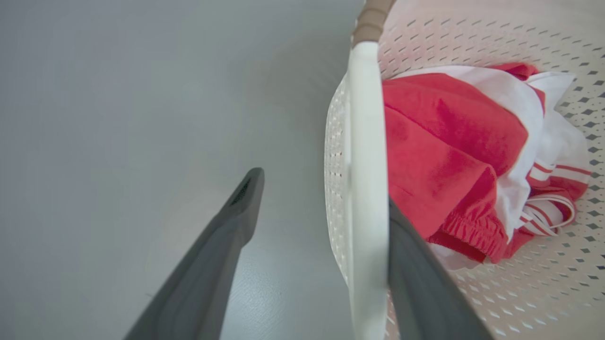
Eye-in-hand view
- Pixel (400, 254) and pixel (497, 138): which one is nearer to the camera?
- Pixel (400, 254)
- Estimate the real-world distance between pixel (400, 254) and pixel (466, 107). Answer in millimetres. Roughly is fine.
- 117 millimeters
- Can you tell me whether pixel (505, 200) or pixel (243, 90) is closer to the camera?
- Pixel (505, 200)
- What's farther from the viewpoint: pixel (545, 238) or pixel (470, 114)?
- Pixel (545, 238)
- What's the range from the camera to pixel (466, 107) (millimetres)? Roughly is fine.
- 138 millimeters
